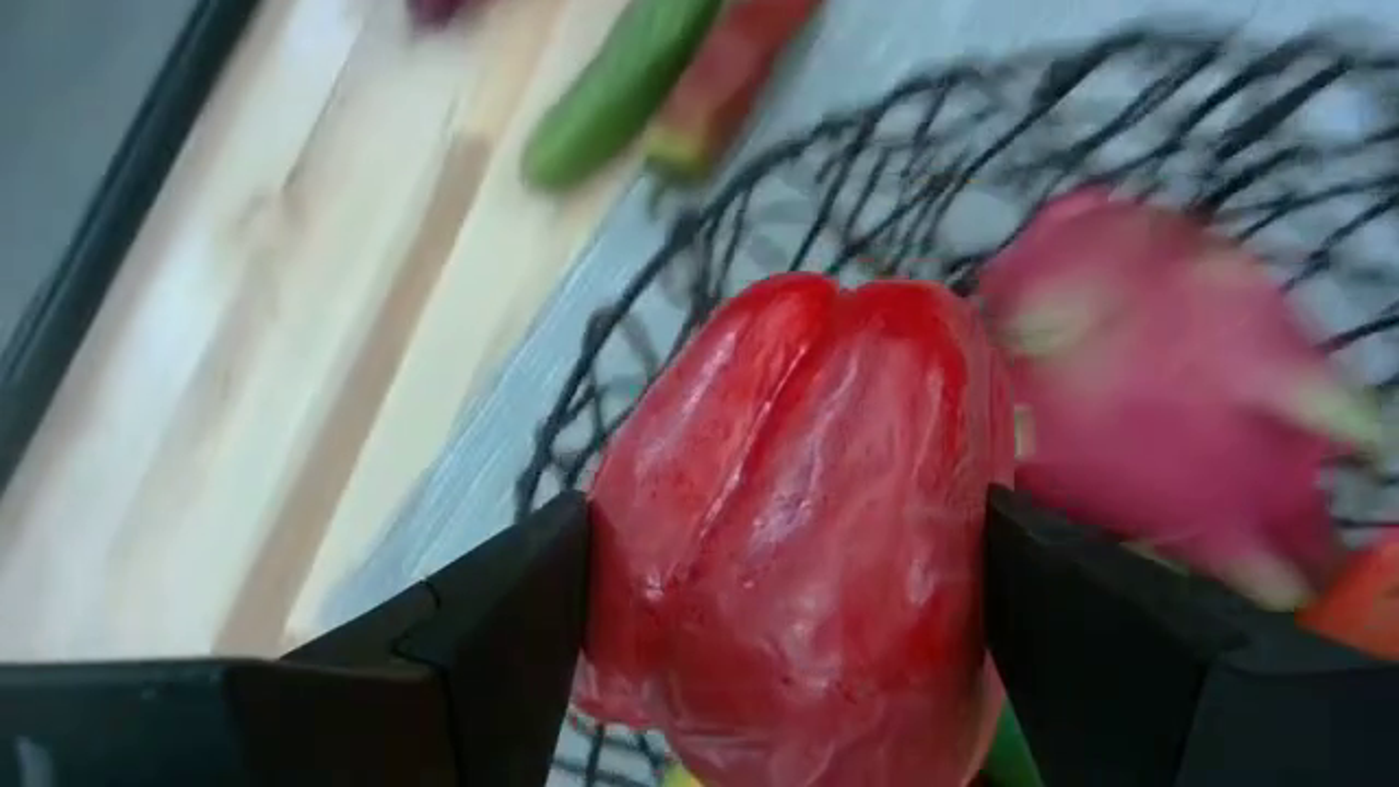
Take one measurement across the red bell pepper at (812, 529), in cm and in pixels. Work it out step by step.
True span ≈ 5.3 cm
Edge pixels: (595, 529), (982, 529)
Span in the image = 982 − 595 = 387 px
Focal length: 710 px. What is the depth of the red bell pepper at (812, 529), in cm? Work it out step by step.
Depth = focal length × true span ÷ span in the image = 710 × 5.3 ÷ 387 = 9.7 cm
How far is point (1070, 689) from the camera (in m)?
0.08
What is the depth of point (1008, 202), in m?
0.30
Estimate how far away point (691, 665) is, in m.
0.09
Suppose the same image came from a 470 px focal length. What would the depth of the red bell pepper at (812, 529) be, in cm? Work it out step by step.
Depth = focal length × true span ÷ span in the image = 470 × 5.3 ÷ 387 = 6.4 cm
